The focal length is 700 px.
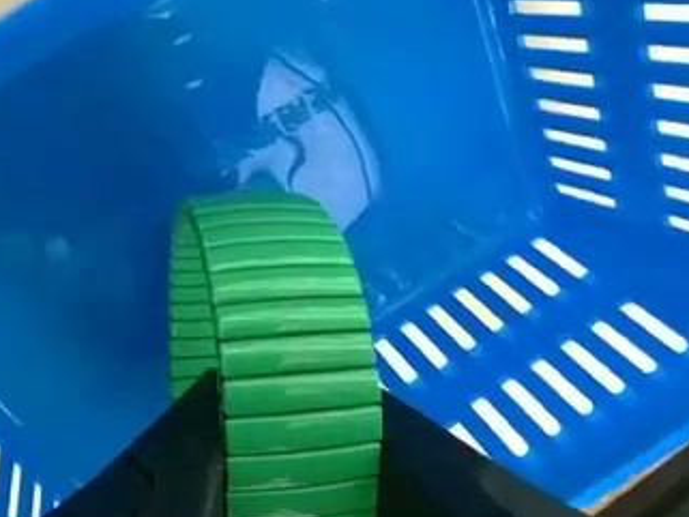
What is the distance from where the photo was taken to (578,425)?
0.453 ft

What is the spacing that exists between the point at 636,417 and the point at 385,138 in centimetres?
7.0

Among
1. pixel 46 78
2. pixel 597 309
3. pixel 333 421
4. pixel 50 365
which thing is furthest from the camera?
pixel 597 309

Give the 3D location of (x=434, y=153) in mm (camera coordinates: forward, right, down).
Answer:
(153, 18, -22)

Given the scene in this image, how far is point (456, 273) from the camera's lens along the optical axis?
0.550 ft

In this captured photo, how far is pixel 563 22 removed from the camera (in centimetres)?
13.4

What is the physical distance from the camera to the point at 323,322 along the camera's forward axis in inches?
3.39

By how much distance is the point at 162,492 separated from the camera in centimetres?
6.4

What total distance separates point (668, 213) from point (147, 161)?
99mm

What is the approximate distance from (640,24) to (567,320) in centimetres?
5.9

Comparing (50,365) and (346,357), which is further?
(50,365)

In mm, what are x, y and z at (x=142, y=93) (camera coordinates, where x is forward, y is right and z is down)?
(119, -35, -29)

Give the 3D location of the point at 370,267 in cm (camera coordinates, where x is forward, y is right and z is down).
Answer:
(15.8, 0.5, 0.2)

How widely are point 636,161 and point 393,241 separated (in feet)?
0.158

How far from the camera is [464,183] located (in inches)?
6.29

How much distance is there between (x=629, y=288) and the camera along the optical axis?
154mm

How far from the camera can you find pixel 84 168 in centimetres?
11.9

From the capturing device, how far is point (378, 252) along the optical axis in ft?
0.517

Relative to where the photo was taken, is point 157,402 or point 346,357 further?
point 157,402

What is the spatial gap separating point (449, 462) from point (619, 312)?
0.086 m

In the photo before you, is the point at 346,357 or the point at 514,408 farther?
the point at 514,408

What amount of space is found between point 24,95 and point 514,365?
0.107m

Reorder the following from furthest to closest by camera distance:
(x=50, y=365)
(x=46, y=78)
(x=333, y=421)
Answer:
(x=50, y=365)
(x=46, y=78)
(x=333, y=421)
